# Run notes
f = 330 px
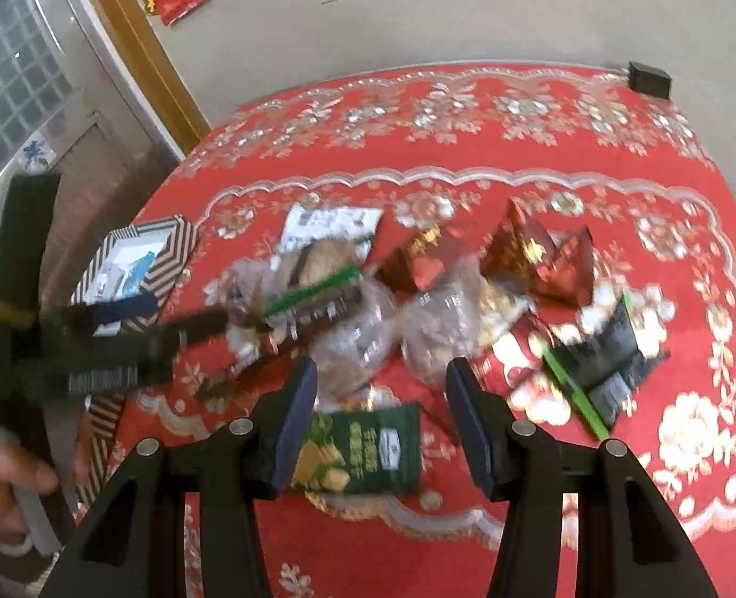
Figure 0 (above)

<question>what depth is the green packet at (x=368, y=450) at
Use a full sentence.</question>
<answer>By my estimate, the green packet at (x=368, y=450) is 16.1 cm from the camera.</answer>
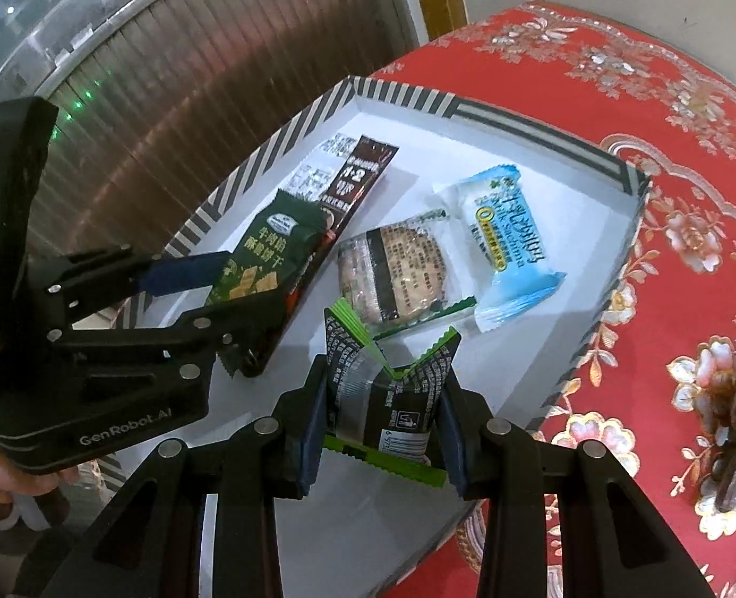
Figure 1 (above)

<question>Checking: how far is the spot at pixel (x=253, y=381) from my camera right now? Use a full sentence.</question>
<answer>The spot at pixel (x=253, y=381) appears at a camera distance of 17.0 cm.</answer>
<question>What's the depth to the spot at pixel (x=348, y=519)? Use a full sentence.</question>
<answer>The spot at pixel (x=348, y=519) has a depth from the camera of 12.7 cm.</answer>
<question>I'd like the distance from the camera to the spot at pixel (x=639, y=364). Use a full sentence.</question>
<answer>The spot at pixel (x=639, y=364) lies at roughly 11.4 cm from the camera.</answer>
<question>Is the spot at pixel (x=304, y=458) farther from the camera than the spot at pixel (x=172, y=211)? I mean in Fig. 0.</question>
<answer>no</answer>
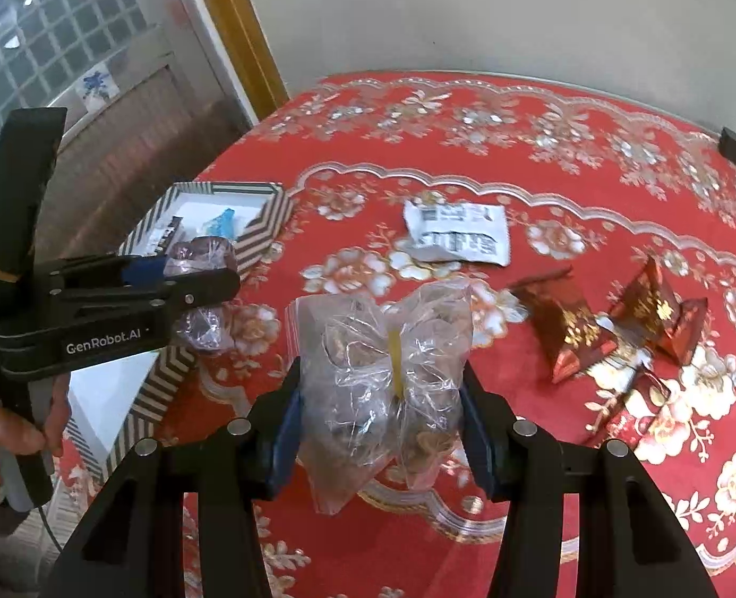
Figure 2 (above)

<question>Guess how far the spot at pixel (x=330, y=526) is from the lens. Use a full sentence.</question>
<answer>Seen from the camera, the spot at pixel (x=330, y=526) lies at a depth of 16.3 cm.</answer>
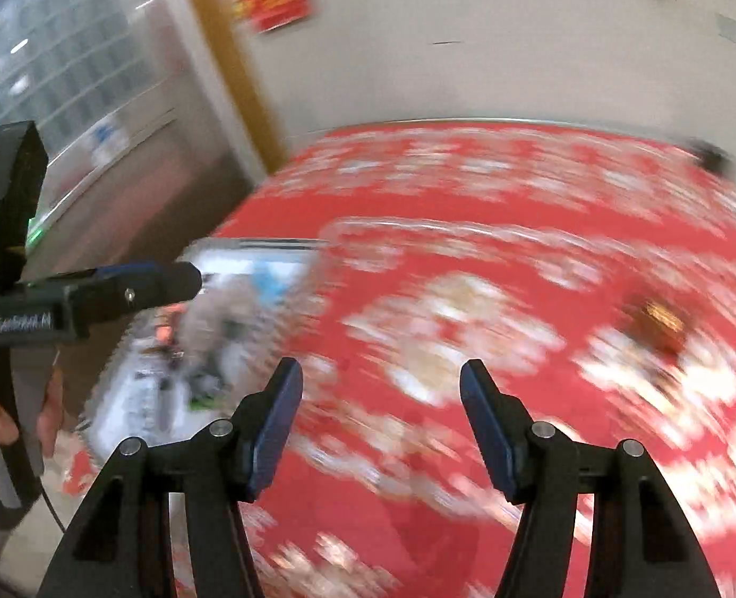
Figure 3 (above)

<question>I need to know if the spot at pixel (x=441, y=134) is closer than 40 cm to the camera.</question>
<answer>no</answer>
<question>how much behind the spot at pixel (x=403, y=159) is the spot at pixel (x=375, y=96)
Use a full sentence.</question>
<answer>Measured from the camera, the spot at pixel (x=375, y=96) sits behind the spot at pixel (x=403, y=159) by 10.9 cm.</answer>
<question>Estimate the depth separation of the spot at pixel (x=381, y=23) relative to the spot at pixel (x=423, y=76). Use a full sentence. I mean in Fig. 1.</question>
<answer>The spot at pixel (x=381, y=23) sits deeper in the scene than the spot at pixel (x=423, y=76), by 17.5 cm.</answer>
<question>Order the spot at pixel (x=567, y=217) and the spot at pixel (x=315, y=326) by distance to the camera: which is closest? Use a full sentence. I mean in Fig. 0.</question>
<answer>Comparing the spot at pixel (x=567, y=217) with the spot at pixel (x=315, y=326), the nearer to the camera is the spot at pixel (x=315, y=326).</answer>
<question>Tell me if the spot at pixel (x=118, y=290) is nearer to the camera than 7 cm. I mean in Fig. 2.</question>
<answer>no</answer>
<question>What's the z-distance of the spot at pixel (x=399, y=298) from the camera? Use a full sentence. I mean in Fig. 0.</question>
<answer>Looking through the camera, the spot at pixel (x=399, y=298) is about 18.4 cm away.</answer>
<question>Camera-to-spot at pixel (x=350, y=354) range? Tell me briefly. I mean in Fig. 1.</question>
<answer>The depth of the spot at pixel (x=350, y=354) is 10.6 cm.</answer>
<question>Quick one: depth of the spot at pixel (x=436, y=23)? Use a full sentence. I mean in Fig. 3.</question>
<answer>The distance between the lens and the spot at pixel (x=436, y=23) is 41.9 cm.</answer>
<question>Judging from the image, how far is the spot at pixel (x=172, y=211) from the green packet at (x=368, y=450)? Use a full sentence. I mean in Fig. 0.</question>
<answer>The spot at pixel (x=172, y=211) and the green packet at (x=368, y=450) are 44.1 cm apart.</answer>
